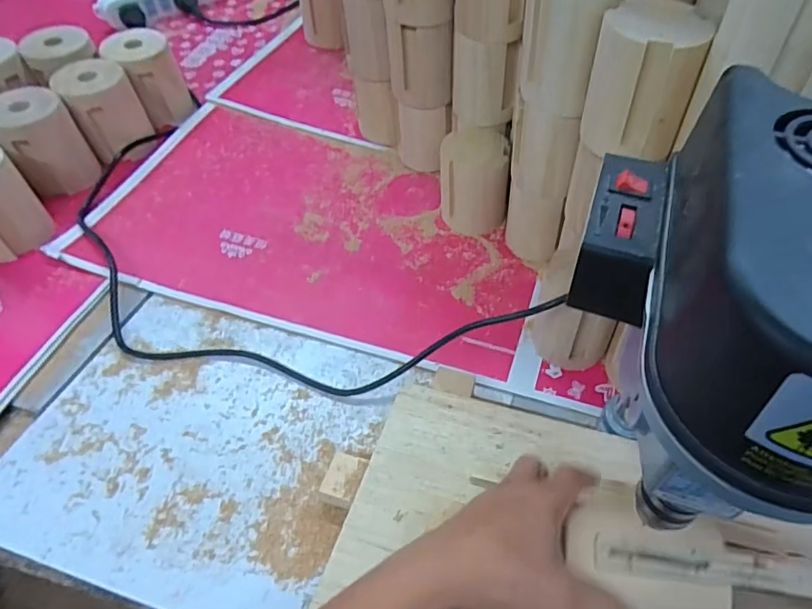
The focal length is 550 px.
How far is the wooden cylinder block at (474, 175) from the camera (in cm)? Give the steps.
Edges: (474, 127), (474, 237)
Actual size ≈ 13.0 cm
Size in pixels = 237 − 127 = 110 px
Depth = focal length × actual size ÷ size in pixels = 550 × 13.0 ÷ 110 = 65.0 cm
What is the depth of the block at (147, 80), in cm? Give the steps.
Edges: (114, 33), (181, 122)
Actual size ≈ 15.1 cm
Size in pixels = √((181 − 114)² + (122 − 33)²) = 111 px
Depth = focal length × actual size ÷ size in pixels = 550 × 15.1 ÷ 111 = 74.8 cm
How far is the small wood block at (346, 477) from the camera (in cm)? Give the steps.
Edges: (352, 455), (331, 505)
Actual size ≈ 4.5 cm
Size in pixels = √((352 − 331)² + (505 − 455)²) = 54 px
Depth = focal length × actual size ÷ size in pixels = 550 × 4.5 ÷ 54 = 45.8 cm
